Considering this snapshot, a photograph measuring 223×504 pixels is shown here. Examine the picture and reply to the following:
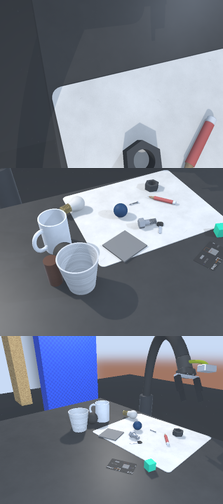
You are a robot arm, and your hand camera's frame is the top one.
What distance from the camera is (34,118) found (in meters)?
0.965

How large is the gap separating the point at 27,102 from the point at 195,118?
2.851 ft

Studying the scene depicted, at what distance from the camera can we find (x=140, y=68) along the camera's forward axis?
27.8 cm

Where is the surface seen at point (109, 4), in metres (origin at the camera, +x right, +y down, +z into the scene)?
(-0.004, -0.113, 0.298)

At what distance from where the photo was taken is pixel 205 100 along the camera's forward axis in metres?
0.283

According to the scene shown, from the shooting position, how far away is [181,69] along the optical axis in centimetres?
28.8

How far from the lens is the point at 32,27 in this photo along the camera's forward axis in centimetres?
107.6

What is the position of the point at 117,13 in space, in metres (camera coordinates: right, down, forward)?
(0.009, -0.099, 0.296)

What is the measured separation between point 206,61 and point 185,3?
96mm

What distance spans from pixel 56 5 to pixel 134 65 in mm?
134

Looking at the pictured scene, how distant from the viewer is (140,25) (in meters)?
0.298

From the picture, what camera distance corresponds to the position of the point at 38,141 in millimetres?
943

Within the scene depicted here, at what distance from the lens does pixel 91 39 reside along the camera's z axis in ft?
0.917

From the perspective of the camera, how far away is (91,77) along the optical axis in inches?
10.47

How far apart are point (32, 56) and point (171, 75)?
902mm

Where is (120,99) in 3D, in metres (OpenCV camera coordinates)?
(0.012, 0.019, 0.263)

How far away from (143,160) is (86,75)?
0.124 metres
